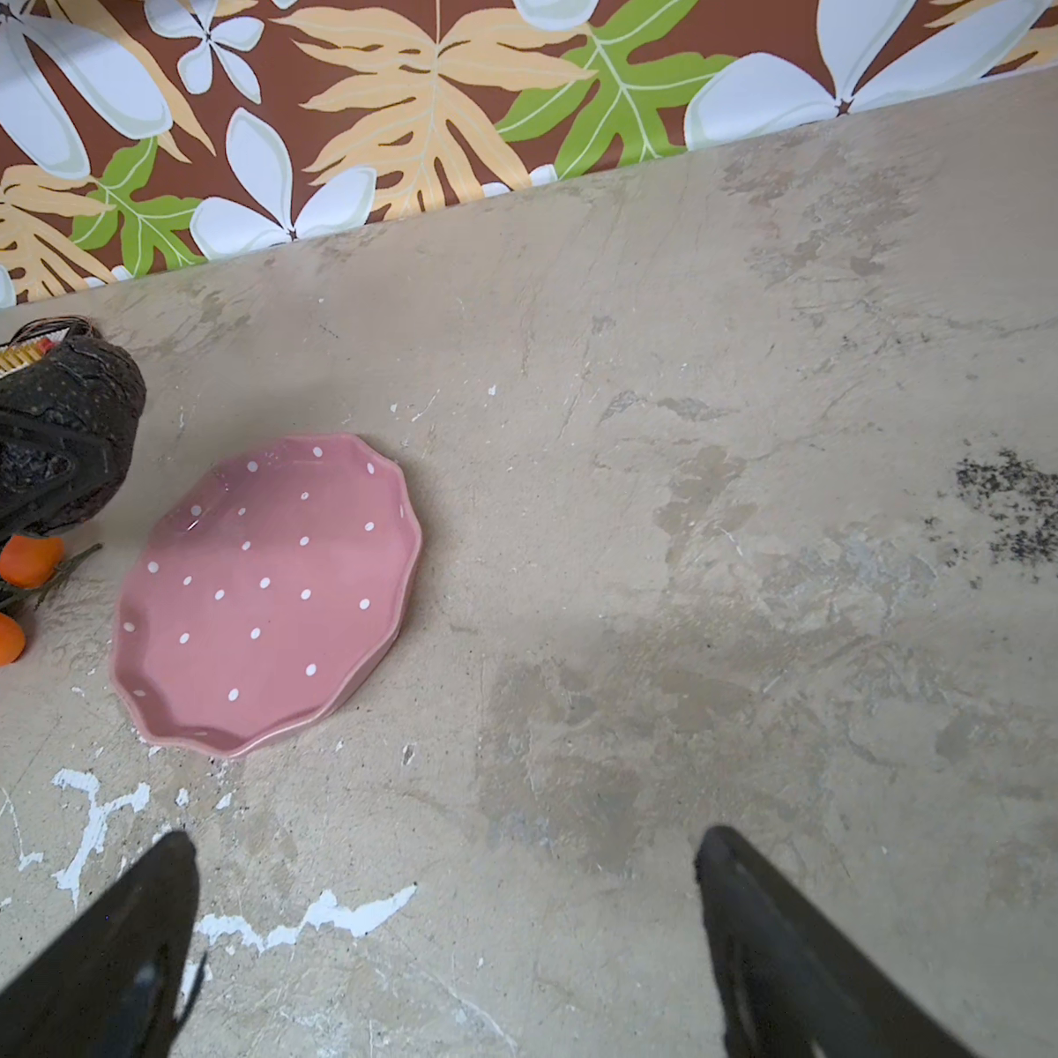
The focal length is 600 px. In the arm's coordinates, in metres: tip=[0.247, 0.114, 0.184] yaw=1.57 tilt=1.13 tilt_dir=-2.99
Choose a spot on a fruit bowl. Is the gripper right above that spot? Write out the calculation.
Fruit bowl: pixel (265, 596)
Where the gripper would land: (577, 941)
Error right in the image: about -0.157 m
Error up in the image: about 0.164 m
Image right, in the arm's axes = (cos(yaw), sin(yaw)) = (cos(1.57), sin(1.57)) = (0.001, 1.000)
Image up, in the arm's axes = (-sin(yaw), cos(yaw)) = (-1.000, 0.001)
Move = error right * image right + error up * image up = -0.157 * (0.001, 1.000) + 0.164 * (-1.000, 0.001) = (-0.164, -0.157) m
Goal = tip + move = (0.247, 0.114) + (-0.164, -0.157) = (0.083, -0.043) m
Length of the move = sqrt((-0.164)^2 + (-0.157)^2) = 0.227 m
Lined up (within 0.02 m)? 0.227 >= 0.02, so no
